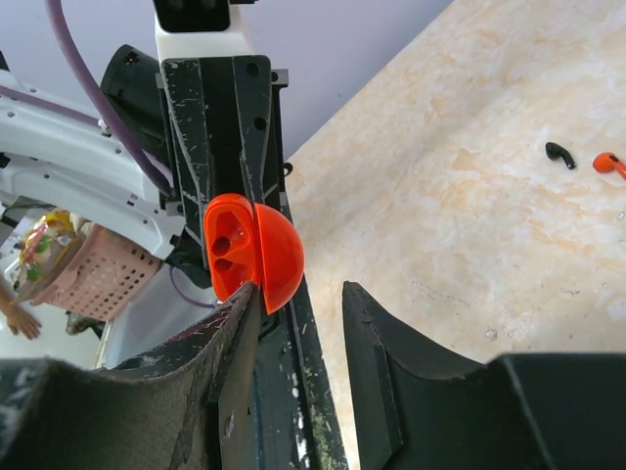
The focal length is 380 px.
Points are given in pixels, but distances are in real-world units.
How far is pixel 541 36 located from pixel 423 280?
0.32m

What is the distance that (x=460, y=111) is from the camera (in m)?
0.47

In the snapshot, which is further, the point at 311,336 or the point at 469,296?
the point at 311,336

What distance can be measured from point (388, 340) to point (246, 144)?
15.0 cm

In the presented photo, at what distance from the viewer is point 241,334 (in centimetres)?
10.4

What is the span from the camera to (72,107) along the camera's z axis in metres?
0.35

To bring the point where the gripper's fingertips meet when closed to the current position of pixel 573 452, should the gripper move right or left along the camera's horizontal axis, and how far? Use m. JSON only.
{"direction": "right", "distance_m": 0.024}

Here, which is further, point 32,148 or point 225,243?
point 32,148

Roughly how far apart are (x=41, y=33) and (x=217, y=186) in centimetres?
61.3

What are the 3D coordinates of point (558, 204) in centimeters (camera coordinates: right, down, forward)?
(20.8, -2.9, 32.1)

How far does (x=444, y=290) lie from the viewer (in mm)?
355

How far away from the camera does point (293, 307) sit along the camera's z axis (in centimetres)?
49.6

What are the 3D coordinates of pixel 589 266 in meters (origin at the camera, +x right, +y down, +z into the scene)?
(0.204, 0.021, 0.280)

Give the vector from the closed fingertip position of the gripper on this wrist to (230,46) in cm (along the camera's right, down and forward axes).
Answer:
(-4.6, -13.6, 8.2)

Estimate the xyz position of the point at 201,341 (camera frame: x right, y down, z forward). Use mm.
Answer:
(-25, 23, 87)

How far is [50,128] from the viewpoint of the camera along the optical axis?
0.34m

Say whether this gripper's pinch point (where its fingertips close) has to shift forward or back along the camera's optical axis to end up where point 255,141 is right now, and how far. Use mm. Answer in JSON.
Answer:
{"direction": "forward", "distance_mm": 60}

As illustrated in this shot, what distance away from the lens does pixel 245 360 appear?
0.11 m

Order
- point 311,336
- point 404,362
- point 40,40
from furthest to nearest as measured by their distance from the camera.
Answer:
point 40,40 > point 311,336 > point 404,362

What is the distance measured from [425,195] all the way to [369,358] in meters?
0.37

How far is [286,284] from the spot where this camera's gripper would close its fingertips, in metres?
0.01

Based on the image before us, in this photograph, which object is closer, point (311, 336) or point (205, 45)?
point (205, 45)

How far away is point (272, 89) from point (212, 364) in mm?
200

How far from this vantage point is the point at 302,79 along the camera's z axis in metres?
0.72

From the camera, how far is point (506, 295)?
31.3 centimetres

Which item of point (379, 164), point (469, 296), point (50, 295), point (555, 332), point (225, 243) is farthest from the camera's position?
point (50, 295)

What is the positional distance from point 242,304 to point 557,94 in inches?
16.11
